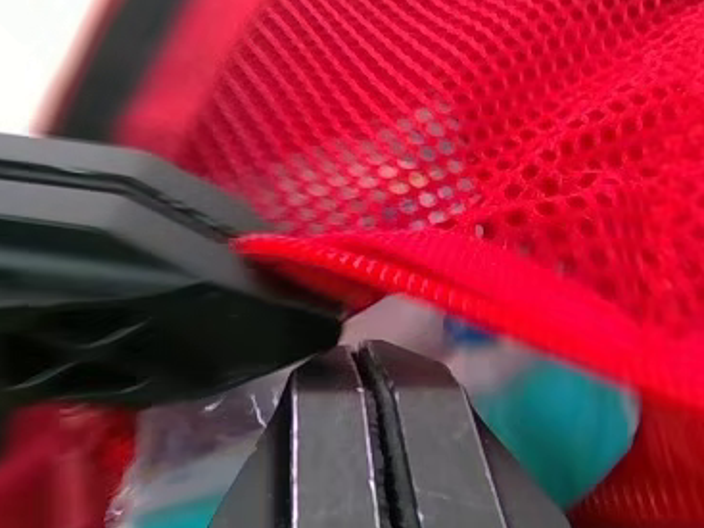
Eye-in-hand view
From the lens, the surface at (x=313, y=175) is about 153 mm away.
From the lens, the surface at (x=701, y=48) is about 143 mm away.
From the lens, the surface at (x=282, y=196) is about 150 mm away.
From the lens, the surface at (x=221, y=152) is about 160 mm away.
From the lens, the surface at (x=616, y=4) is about 154 mm away.
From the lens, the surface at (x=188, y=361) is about 92 mm away.
